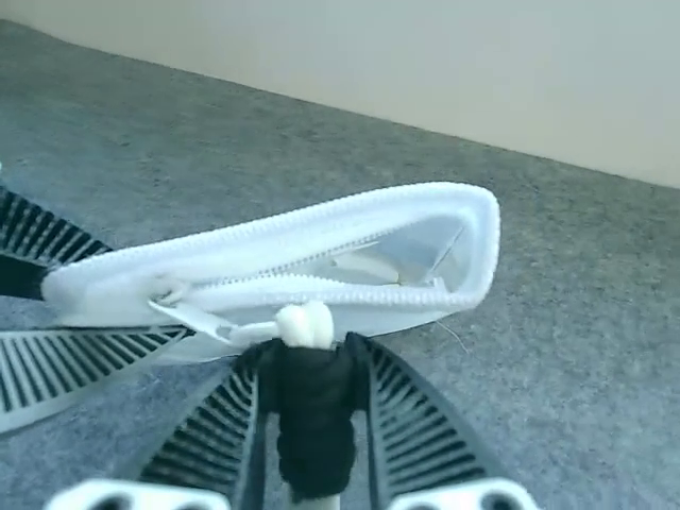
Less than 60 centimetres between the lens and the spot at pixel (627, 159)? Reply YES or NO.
YES
